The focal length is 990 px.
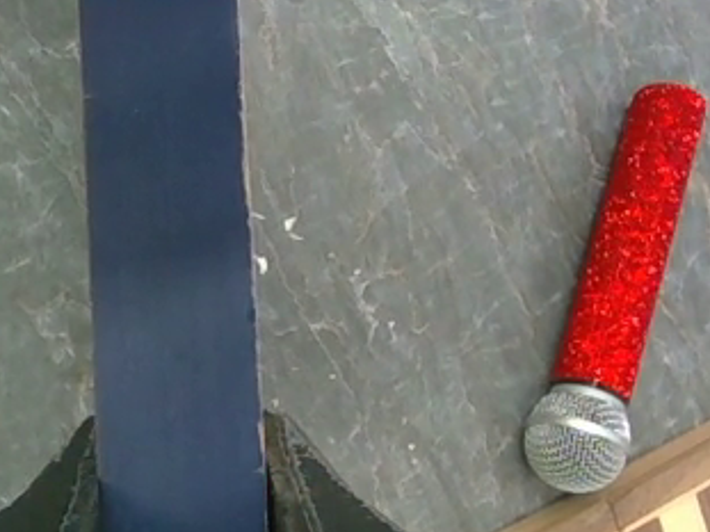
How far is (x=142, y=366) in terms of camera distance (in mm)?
108

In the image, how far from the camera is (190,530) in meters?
0.109

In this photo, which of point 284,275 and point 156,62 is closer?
point 156,62

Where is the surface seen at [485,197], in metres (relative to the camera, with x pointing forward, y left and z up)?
(0.538, -0.066, 0.035)

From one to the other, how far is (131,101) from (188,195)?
0.040 ft

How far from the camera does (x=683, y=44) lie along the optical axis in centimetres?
63.5

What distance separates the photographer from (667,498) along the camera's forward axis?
54.0 centimetres

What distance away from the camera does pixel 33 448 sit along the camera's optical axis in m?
0.393

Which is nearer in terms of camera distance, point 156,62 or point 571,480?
point 156,62

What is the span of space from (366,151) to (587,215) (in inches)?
5.70

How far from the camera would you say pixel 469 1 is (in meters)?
0.552

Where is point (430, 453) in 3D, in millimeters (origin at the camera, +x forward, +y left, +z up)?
(496, -36, -93)

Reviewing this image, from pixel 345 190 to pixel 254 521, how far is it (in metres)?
0.388

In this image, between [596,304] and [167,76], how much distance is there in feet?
1.474

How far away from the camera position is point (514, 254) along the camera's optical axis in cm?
54.3

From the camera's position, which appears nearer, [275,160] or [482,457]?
[275,160]

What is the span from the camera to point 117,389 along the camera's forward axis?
108mm

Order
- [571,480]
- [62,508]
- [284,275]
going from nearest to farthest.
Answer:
[62,508], [284,275], [571,480]

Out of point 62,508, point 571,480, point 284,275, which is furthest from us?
point 571,480

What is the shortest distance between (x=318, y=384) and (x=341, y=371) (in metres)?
0.014

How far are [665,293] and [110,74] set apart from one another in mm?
530

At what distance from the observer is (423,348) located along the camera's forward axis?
0.503 m

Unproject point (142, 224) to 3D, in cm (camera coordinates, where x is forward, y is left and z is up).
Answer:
(10.8, 2.4, 0.5)
